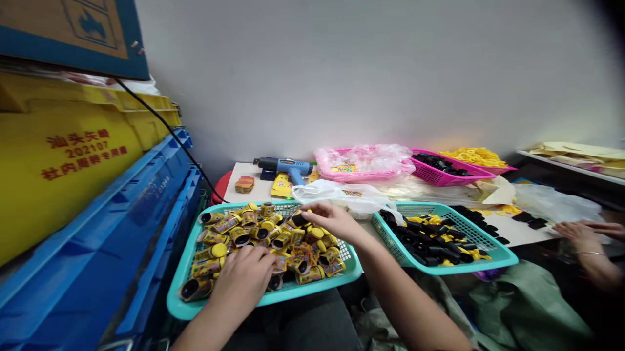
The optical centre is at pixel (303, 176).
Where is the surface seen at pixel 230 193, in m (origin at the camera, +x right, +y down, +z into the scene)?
(-0.273, 0.082, 0.572)

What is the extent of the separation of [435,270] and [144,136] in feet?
2.59

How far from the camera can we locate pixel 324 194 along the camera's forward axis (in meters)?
0.50

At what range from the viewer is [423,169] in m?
0.66

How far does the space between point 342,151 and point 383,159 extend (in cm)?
19.9

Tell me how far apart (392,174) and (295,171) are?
370mm

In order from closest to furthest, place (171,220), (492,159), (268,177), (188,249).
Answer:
(188,249)
(171,220)
(268,177)
(492,159)

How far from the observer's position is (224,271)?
0.786ft

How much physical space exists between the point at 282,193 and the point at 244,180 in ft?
0.53

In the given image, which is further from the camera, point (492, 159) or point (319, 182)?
point (492, 159)

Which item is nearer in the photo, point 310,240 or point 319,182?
point 310,240

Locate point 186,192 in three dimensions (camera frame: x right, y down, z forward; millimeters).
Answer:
(-407, 71, 531)

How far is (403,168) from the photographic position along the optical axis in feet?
1.92

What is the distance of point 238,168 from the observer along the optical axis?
70.7 centimetres

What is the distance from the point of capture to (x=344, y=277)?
0.30m

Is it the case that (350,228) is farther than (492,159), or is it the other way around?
(492,159)

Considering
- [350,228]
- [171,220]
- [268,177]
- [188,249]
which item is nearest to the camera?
[350,228]

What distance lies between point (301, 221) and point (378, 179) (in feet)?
1.39

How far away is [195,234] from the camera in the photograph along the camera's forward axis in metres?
0.33

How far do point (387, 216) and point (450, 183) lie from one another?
14.07 inches

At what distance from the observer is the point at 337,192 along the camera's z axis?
52.5 centimetres

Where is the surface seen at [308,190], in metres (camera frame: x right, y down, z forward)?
(0.017, 0.054, 0.471)

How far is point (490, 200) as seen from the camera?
771mm
